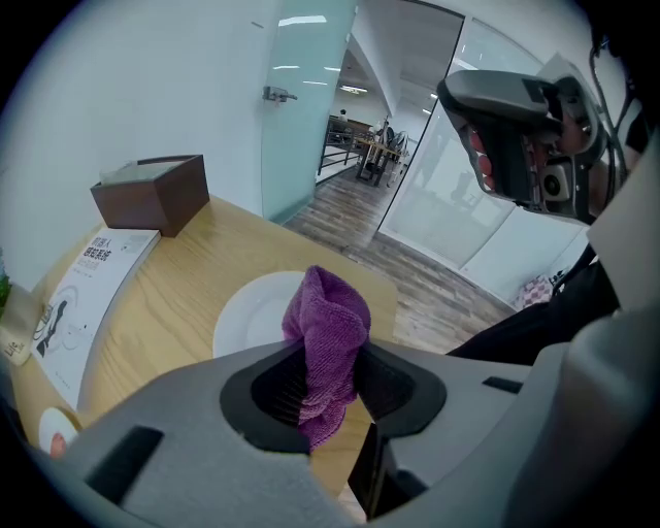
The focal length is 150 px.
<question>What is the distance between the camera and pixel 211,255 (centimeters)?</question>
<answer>19</answer>
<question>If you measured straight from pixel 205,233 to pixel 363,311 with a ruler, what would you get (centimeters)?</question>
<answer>26</answer>
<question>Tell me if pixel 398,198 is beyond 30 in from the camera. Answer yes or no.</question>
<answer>Yes</answer>
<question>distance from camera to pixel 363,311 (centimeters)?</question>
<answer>10</answer>
